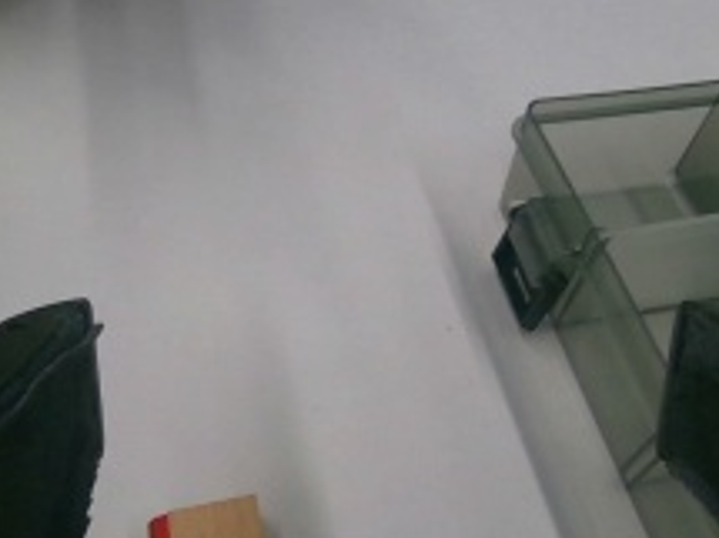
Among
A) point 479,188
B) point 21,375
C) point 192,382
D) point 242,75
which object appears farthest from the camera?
point 242,75

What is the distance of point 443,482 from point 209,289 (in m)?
0.09

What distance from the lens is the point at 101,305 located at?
0.21 m

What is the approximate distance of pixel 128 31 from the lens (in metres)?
0.28

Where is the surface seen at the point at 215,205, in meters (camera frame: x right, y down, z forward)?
(-0.046, -0.020, 0.232)

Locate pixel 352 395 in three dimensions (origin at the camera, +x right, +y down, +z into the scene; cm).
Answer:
(-0.2, 3.4, 19.6)

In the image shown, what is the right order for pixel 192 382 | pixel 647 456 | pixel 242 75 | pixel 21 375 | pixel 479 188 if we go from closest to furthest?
pixel 21 375, pixel 647 456, pixel 192 382, pixel 479 188, pixel 242 75

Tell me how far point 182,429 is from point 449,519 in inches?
2.82

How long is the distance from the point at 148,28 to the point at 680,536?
0.25 meters

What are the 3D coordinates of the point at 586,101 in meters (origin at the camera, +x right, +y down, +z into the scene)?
(0.065, -0.048, 0.212)

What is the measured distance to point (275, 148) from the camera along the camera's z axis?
249 mm

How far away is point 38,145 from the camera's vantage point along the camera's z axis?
24.2 cm

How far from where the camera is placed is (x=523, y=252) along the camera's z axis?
20.1cm

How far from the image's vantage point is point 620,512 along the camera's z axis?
18.3 centimetres

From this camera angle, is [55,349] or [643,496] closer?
[55,349]

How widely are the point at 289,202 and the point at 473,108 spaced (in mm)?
81

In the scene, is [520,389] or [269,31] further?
[269,31]

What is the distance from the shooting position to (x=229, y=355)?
0.20 meters

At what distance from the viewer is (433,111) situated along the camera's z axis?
0.27 metres

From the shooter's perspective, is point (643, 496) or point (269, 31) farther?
point (269, 31)

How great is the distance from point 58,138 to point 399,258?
124mm

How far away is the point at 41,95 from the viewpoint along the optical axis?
256 mm

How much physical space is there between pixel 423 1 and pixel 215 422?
20.1 cm
